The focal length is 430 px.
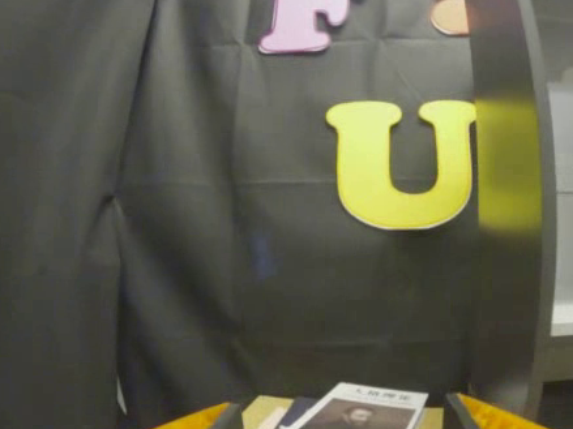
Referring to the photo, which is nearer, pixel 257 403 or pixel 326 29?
pixel 257 403

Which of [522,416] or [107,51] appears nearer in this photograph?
[522,416]

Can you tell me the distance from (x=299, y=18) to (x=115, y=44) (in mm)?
530

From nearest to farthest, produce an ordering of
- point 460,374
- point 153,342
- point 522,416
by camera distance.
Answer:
point 522,416
point 460,374
point 153,342

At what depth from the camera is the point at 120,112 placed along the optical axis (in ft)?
3.475

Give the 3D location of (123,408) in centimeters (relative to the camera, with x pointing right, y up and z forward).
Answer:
(-48.1, -61.8, 100.2)

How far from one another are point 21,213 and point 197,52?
2.262ft

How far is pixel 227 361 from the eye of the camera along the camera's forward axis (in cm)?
95.5

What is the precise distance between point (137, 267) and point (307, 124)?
0.588 meters

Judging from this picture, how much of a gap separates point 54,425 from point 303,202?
0.835m

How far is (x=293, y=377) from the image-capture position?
0.914 meters

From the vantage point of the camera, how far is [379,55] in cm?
97.9

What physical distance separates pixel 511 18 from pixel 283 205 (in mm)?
674

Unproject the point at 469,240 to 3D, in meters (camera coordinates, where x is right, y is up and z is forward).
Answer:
(0.394, -0.066, 0.839)

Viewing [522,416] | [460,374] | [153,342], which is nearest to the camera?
[522,416]

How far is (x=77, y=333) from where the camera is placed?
0.848 metres

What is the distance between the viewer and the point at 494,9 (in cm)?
46.2

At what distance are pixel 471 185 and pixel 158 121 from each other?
31.60 inches

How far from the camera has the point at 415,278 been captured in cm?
86.2

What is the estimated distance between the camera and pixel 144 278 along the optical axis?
1007 mm

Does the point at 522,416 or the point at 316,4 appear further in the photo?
the point at 316,4

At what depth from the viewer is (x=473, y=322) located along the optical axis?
0.818m

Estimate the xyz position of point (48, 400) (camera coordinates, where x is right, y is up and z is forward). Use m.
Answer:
(-0.537, -0.457, 0.720)
